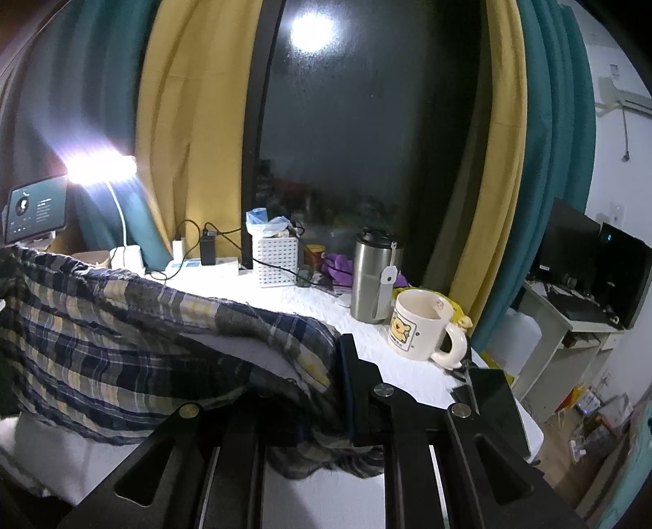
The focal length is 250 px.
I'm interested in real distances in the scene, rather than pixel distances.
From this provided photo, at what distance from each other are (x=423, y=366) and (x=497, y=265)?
0.454 metres

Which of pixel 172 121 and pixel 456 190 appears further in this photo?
pixel 456 190

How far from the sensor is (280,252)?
1.734ft

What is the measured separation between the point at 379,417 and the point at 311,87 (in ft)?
2.242

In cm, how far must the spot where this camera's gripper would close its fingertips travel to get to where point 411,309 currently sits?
32.2

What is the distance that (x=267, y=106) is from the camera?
0.489 m

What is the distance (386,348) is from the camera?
39.4 cm

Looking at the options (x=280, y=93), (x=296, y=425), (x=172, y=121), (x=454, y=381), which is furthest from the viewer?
(x=280, y=93)

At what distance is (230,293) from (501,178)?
2.327 feet

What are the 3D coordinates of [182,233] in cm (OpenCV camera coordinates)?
(-36.5, -11.6, 56.8)

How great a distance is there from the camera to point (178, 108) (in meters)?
0.394

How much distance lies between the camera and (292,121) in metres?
0.526

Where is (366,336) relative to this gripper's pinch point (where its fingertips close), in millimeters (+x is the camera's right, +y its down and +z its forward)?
(72, 63, 292)

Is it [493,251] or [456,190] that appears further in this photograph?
[456,190]

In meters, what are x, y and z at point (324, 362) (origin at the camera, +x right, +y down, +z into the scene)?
(0.000, 0.031, 0.088)

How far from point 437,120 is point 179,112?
2.334 ft

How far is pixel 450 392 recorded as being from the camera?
30.2 centimetres

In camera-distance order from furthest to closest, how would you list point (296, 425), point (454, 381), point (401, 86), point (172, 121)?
point (401, 86), point (172, 121), point (454, 381), point (296, 425)

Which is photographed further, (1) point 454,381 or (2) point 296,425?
(1) point 454,381

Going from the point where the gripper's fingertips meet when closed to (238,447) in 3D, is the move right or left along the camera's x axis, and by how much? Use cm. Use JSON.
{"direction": "left", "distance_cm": 2.3}

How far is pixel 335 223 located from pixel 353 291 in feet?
0.888

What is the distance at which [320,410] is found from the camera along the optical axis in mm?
78

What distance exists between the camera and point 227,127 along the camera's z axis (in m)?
0.437

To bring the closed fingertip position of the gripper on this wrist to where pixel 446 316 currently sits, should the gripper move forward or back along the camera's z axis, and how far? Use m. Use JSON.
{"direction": "forward", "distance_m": 0.228}

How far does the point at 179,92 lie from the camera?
36.7cm

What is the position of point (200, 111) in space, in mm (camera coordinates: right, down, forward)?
(-269, -364, 408)

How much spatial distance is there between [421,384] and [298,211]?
488mm
